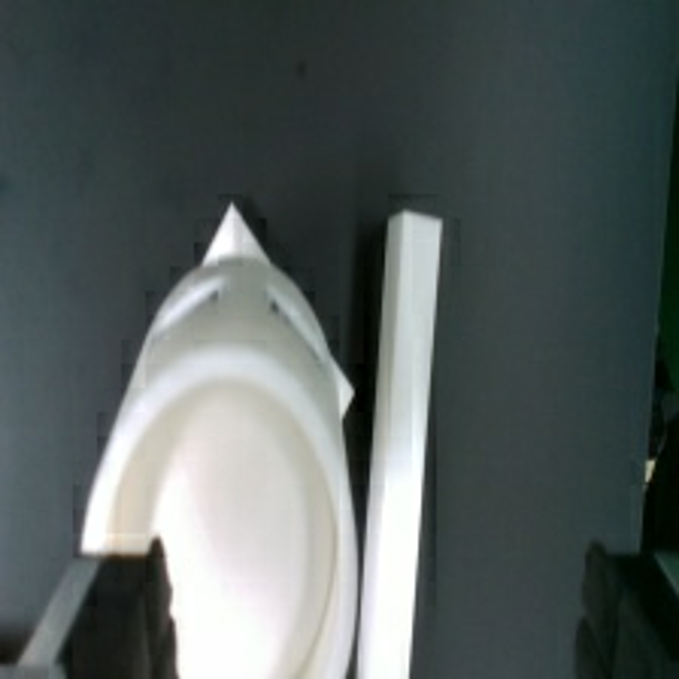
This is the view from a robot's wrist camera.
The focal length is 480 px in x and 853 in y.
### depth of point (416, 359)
~24.2 cm.

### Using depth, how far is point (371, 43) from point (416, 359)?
~10.2 cm.

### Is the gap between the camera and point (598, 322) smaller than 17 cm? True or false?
False.

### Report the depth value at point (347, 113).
~26.3 cm.

